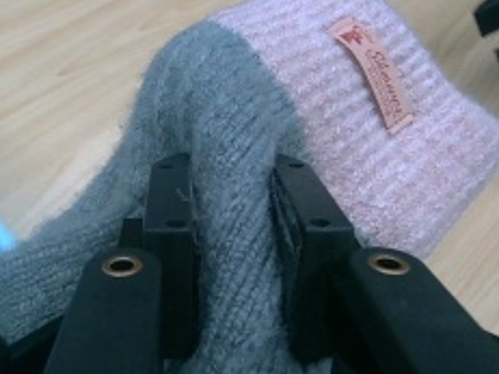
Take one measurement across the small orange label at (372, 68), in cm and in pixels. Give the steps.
Real size ≈ 3.5 cm
Opposite edges: (344, 21), (407, 124)
Size in pixels = √((407 − 344)² + (124 − 21)²) = 121 px
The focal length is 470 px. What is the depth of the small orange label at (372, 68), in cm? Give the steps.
Depth = focal length × real size ÷ size in pixels = 470 × 3.5 ÷ 121 = 13.6 cm
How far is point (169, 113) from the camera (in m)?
0.111
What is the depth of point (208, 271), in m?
0.090
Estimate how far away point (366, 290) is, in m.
0.068
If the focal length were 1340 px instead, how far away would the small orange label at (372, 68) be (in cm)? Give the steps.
Depth = focal length × real size ÷ size in pixels = 1340 × 3.5 ÷ 121 = 38.8 cm
